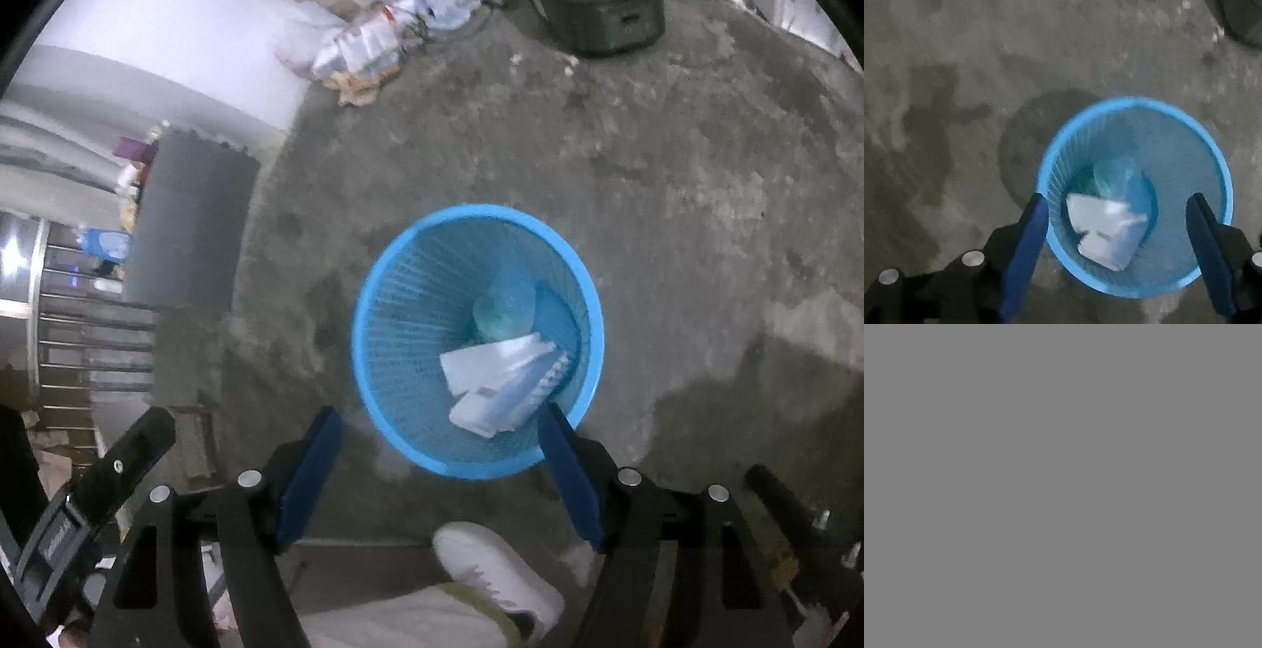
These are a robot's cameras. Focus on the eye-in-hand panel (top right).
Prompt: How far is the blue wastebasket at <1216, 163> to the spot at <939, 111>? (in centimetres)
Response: 53.4

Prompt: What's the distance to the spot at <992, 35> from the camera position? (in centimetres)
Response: 64.2

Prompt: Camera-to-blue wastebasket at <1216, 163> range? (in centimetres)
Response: 37.1

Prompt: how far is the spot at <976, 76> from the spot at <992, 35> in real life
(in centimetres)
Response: 11.0

